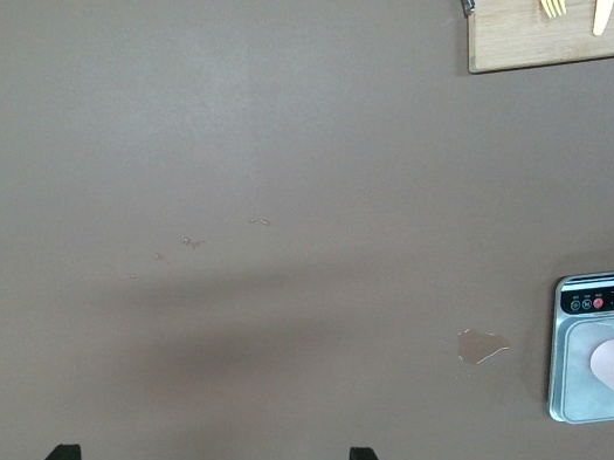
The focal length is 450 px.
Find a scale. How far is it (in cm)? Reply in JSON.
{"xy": [584, 338], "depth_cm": 56.5}
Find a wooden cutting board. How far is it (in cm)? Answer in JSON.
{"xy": [514, 34], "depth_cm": 49.7}
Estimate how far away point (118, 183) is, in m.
0.533
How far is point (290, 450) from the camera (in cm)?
62.5
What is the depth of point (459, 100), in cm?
52.2
